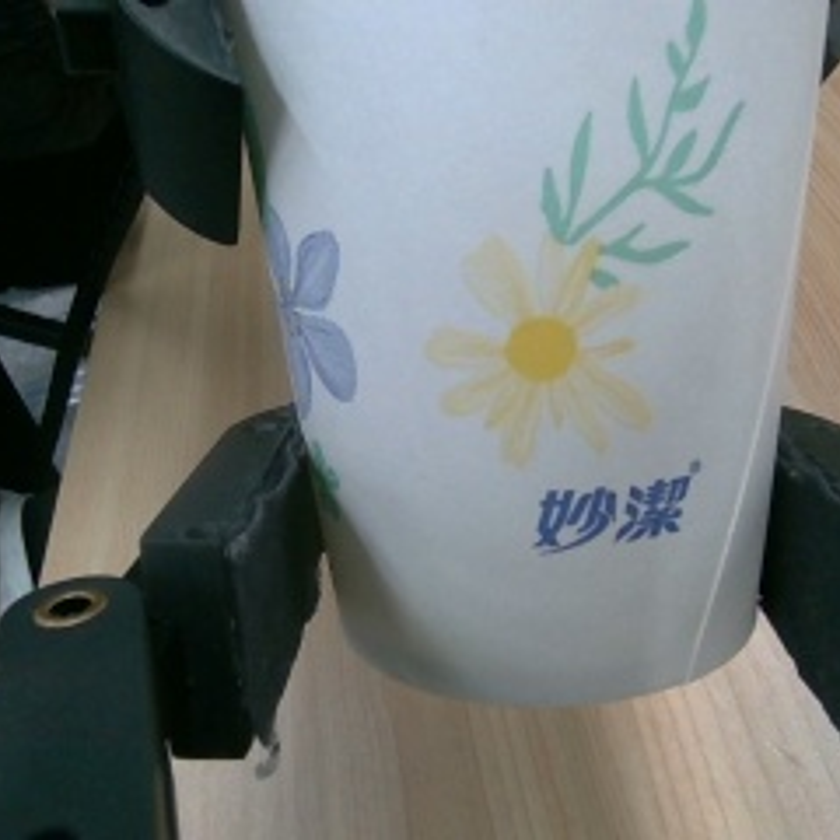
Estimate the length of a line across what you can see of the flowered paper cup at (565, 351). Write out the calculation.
Actual size ≈ 5.0 cm
Endpoints: (288, 351), (782, 351)
Size in pixels = 782 - 288 = 494 px
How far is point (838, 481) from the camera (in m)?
0.079
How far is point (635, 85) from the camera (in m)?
0.061
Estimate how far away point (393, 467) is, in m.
0.077
